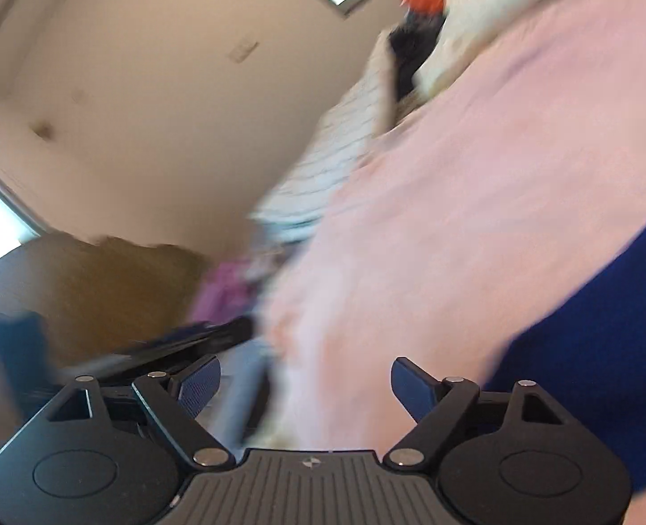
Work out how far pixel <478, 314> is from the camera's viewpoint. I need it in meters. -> 0.229 meters.
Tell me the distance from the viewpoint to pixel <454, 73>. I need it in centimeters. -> 59.3 centimeters.
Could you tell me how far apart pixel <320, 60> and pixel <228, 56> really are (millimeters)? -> 544 millimeters.
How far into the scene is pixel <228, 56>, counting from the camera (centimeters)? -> 164.6 centimeters.
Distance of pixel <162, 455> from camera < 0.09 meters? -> Yes.
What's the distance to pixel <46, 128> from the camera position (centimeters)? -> 161.6 centimeters.
